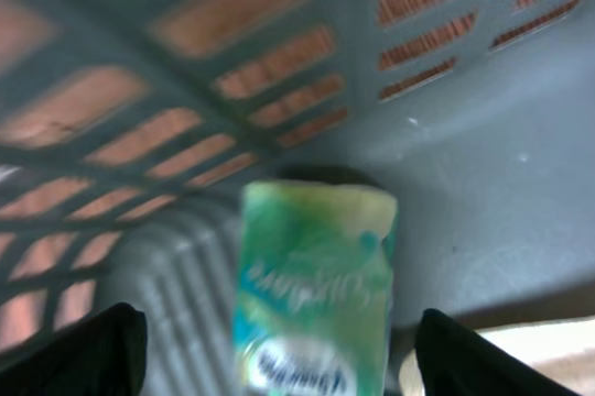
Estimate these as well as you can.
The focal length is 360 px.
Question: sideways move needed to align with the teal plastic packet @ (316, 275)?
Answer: right: 0.5in

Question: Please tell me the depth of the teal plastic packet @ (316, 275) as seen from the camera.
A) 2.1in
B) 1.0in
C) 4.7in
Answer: C)

